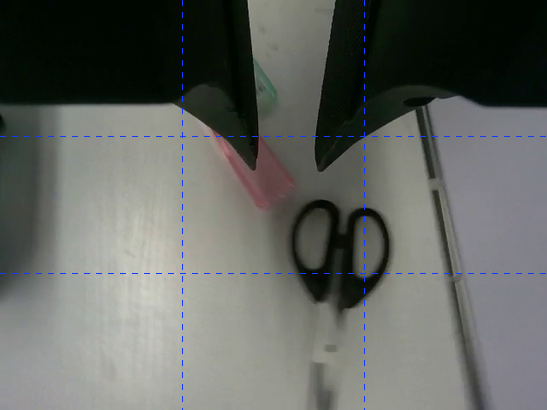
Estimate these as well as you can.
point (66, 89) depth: 0.033 m
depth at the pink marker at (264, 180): 0.207 m
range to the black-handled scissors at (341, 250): 0.206 m
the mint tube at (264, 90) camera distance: 0.213 m
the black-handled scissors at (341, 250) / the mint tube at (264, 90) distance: 0.112 m
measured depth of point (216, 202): 0.207 m
